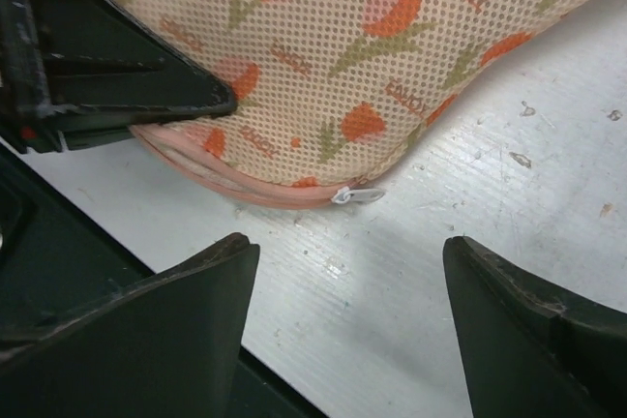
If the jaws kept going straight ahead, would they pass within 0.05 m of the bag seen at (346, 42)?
Yes.

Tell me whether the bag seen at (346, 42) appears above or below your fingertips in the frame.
Above.

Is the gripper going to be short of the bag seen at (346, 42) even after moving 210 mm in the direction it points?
No.

